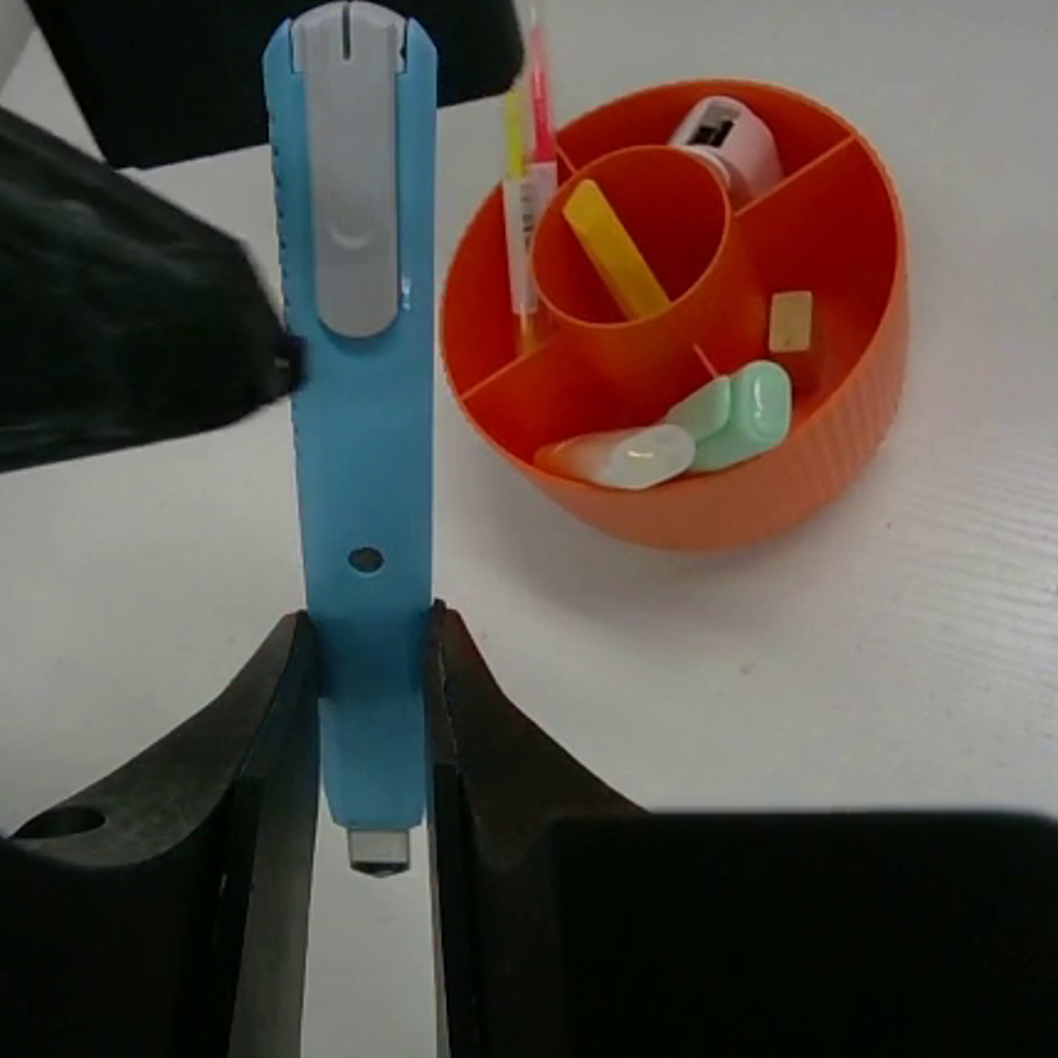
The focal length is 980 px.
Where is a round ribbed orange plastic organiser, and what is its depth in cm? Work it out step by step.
Pixel: (820, 235)
Opposite edges: (674, 85), (674, 548)
Apparent span = 548 - 85 = 463 px
Real span ~ 15.8 cm
Depth = focal length * real span / apparent span = 980 * 15.8 / 463 = 33.4 cm
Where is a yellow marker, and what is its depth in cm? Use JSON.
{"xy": [617, 260], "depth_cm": 31.7}
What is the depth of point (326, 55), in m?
0.100
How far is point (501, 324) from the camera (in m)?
0.363
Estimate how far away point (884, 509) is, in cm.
34.5
